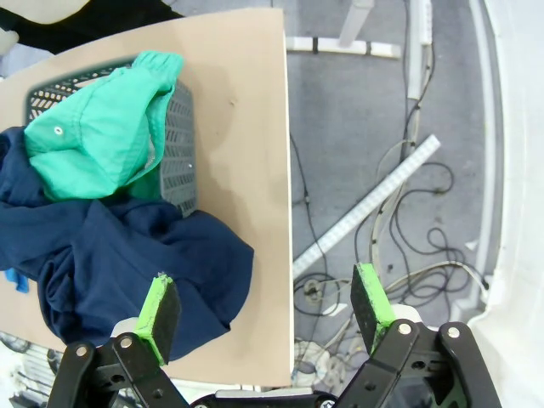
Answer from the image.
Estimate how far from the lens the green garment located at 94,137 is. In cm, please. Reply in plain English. The green garment located at 94,137 has a depth from the camera of 23.1 centimeters.
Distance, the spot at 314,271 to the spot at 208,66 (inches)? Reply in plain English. The actual distance between the spot at 314,271 and the spot at 208,66 is close to 44.3 inches.
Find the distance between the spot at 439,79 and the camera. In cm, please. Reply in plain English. From the lens, the spot at 439,79 is about 117.1 centimeters away.
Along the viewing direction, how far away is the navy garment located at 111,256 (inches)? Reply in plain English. From the lens, the navy garment located at 111,256 is about 9.3 inches away.
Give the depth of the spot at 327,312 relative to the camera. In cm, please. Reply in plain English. The spot at 327,312 appears at a camera distance of 140.3 centimeters.
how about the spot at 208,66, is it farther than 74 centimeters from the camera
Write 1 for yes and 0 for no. 0
